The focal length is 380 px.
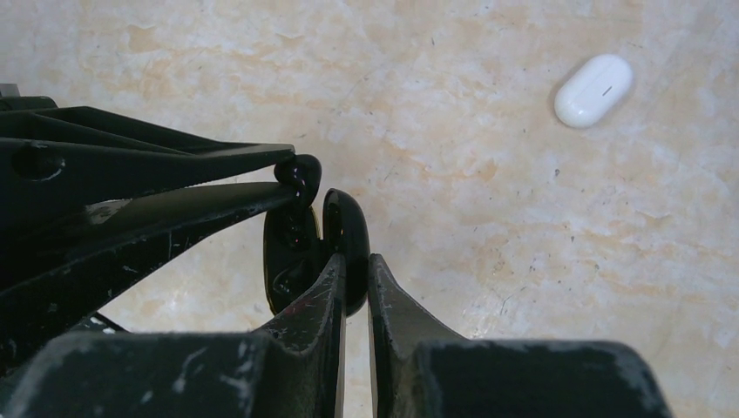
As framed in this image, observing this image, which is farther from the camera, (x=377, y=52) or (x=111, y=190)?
(x=377, y=52)

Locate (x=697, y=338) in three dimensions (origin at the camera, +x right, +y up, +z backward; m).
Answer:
(0.258, -0.100, -0.293)

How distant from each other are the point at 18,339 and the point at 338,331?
0.234 feet

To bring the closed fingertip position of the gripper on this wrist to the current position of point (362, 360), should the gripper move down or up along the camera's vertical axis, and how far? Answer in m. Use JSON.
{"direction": "down", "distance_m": 0.105}

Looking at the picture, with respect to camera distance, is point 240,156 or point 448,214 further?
point 448,214

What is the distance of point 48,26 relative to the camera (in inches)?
14.76

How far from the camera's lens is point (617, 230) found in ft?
1.004

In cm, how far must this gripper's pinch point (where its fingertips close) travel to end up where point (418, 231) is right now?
17.9

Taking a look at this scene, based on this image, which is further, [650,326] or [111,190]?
[650,326]

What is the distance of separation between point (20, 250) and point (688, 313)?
1.316ft

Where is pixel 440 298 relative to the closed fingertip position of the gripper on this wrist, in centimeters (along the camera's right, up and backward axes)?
(6.3, -5.2, -16.6)

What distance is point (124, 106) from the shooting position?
1.177ft

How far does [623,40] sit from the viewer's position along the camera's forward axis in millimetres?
319

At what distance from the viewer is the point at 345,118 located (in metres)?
0.337

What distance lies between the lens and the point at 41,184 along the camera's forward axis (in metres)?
0.084

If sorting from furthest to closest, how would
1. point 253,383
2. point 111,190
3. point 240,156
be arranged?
1. point 240,156
2. point 111,190
3. point 253,383

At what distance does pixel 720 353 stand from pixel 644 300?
66 mm

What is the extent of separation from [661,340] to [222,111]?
420 millimetres

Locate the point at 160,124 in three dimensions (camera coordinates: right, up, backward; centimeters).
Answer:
(-19.7, 8.3, -35.3)

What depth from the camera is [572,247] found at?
12.14 inches

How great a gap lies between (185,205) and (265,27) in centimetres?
29.4

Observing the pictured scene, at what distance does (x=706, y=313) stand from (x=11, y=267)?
1.349ft

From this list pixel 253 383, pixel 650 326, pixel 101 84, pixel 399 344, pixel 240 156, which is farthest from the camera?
pixel 101 84

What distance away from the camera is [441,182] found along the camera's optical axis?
32.3cm

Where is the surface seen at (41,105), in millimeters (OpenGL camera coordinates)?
(-109, 35, -123)

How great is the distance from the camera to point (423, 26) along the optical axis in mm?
337

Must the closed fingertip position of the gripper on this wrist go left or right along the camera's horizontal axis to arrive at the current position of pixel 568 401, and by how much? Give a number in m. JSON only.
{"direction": "right", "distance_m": 0.020}
